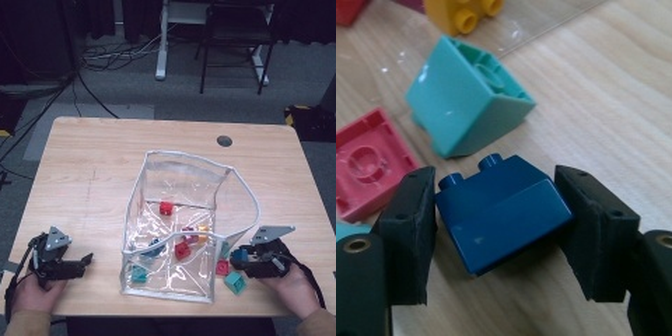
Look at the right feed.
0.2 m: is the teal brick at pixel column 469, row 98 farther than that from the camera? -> Nope
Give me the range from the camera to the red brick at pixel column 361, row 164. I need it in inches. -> 4.2 in
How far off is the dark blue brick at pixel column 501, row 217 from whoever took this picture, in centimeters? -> 7.8 cm
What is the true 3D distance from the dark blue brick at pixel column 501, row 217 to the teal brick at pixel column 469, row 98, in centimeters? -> 4.2 cm
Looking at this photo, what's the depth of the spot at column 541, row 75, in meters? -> 0.136 m
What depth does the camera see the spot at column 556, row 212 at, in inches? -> 3.1 in
